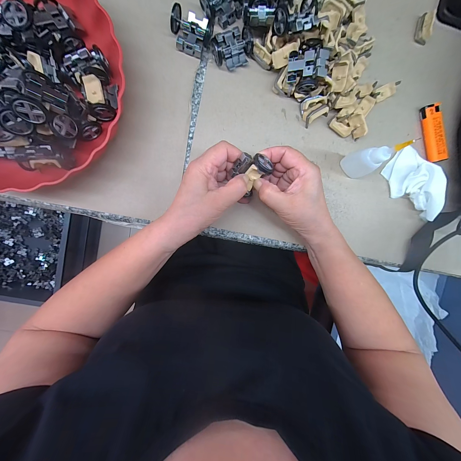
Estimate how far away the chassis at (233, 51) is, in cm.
25.9
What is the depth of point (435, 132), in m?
0.289
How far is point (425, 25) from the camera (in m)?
0.277
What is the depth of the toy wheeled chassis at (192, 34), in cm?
25.5
